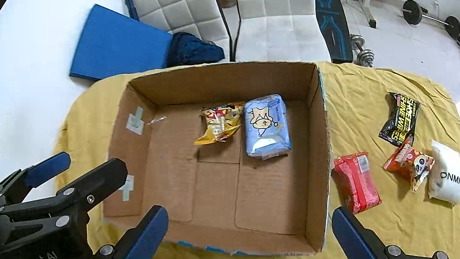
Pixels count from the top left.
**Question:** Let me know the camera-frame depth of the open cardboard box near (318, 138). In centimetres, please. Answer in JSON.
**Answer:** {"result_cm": 26.6}

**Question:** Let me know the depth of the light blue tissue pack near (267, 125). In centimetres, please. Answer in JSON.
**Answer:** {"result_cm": 31.7}

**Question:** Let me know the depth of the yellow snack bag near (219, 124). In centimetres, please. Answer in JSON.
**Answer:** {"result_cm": 32.0}

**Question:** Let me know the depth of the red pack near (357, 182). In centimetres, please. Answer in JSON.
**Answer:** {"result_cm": 28.6}

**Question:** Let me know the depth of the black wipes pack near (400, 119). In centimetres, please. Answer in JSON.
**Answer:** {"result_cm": 30.3}

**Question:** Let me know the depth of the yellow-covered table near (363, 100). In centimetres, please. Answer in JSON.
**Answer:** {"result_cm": 34.1}

